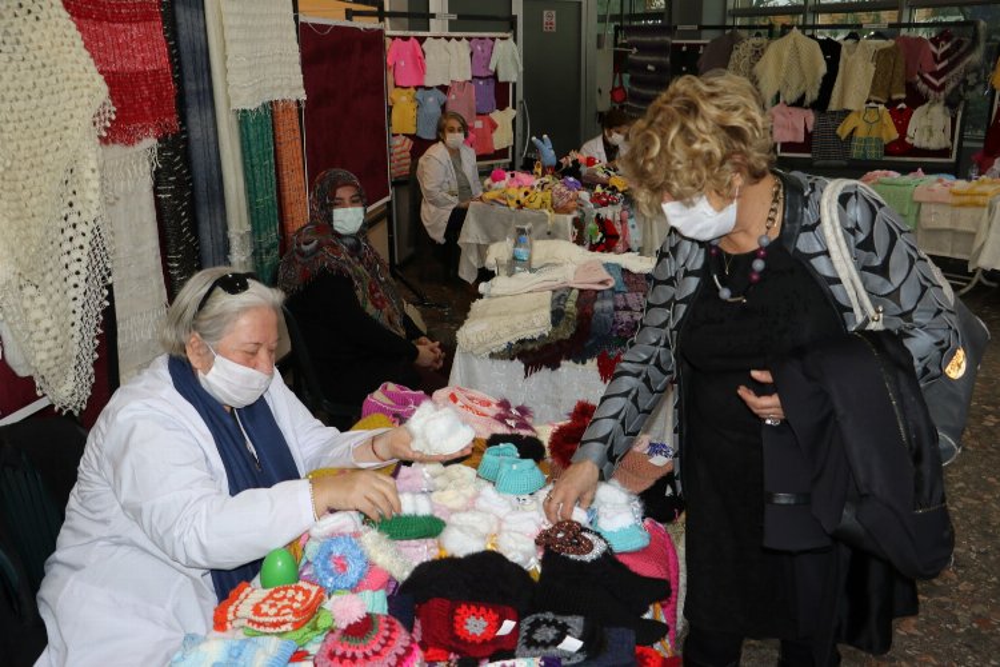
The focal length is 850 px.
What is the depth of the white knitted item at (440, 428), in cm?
208.8
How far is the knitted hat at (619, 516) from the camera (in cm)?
190.2
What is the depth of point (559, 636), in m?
1.51
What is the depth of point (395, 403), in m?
2.72
